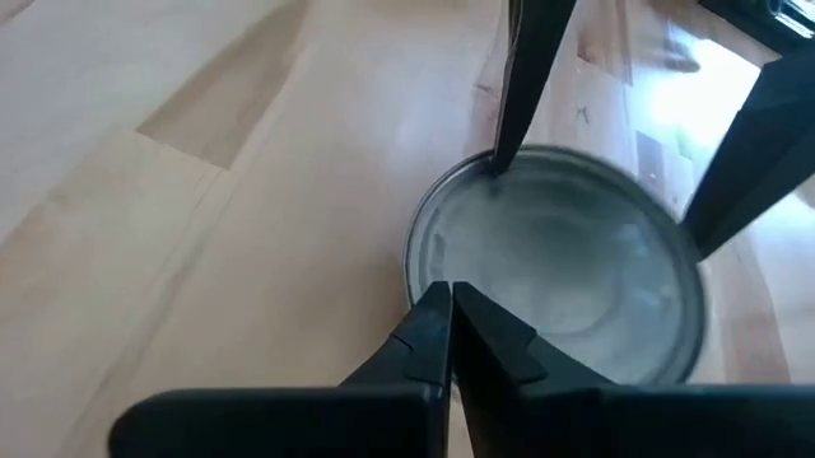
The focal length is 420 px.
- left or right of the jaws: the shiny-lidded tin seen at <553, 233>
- right
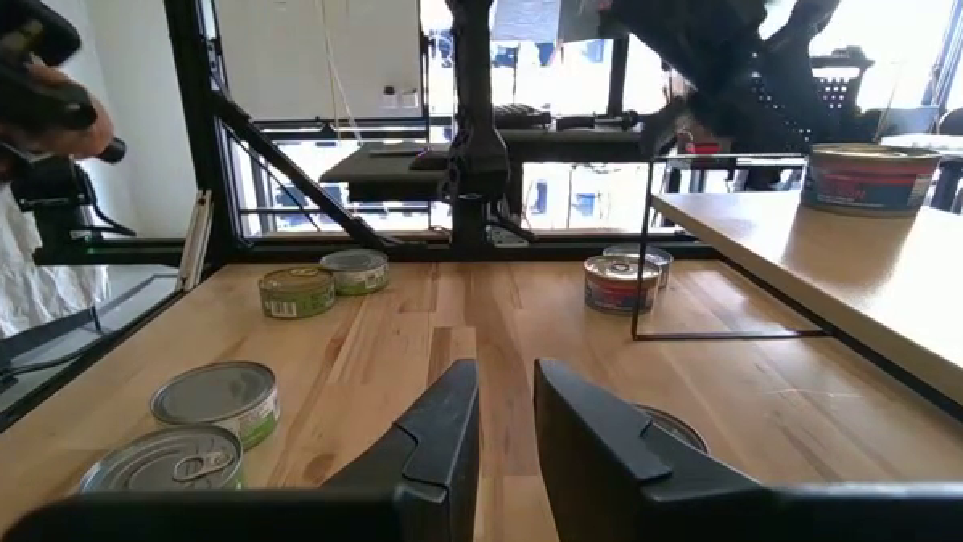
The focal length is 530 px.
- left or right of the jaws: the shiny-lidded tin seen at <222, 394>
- left
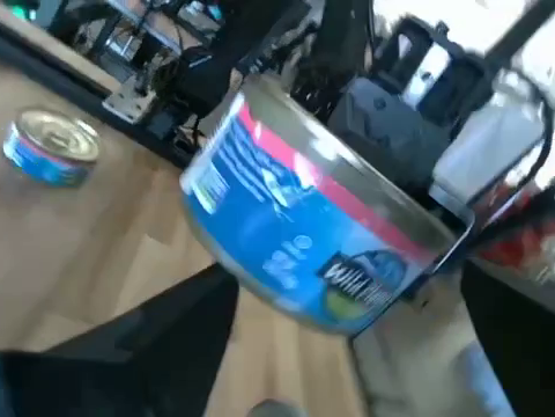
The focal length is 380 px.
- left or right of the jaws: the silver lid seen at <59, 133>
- left
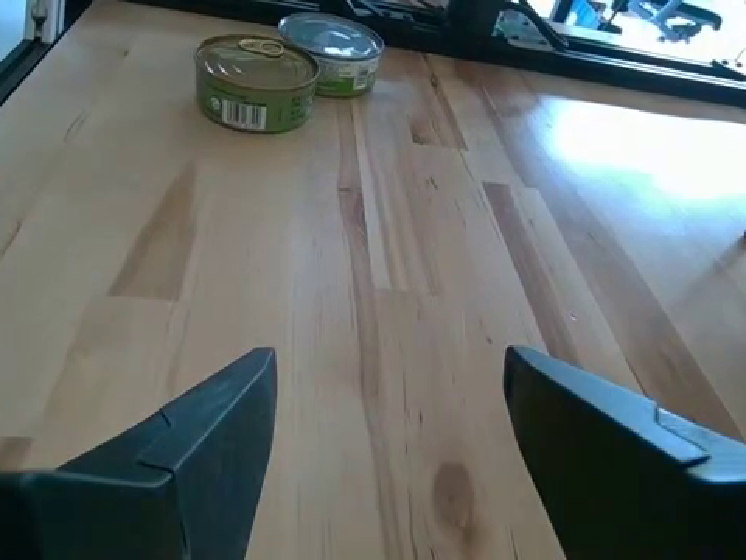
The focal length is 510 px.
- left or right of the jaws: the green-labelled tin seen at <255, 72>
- left
